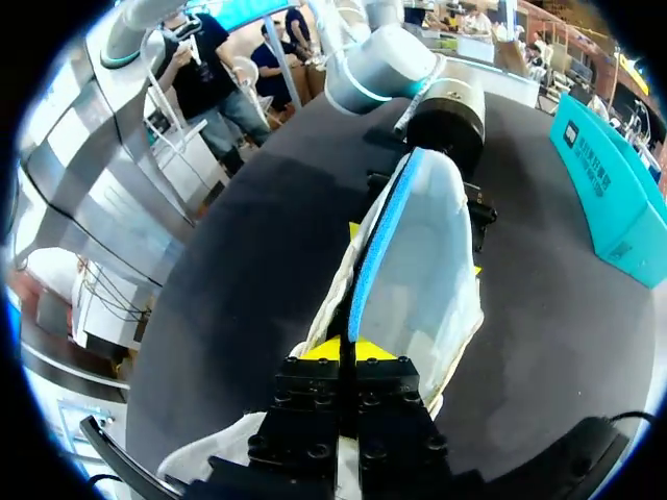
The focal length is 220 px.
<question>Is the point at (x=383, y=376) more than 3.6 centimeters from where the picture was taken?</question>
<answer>Yes.</answer>
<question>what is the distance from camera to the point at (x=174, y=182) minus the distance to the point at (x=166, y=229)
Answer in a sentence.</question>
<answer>The camera's distance to the point at (x=174, y=182) is greater than its distance to the point at (x=166, y=229) by 28.7 centimeters.</answer>
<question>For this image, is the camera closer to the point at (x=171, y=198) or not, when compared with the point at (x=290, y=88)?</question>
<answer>Yes.</answer>
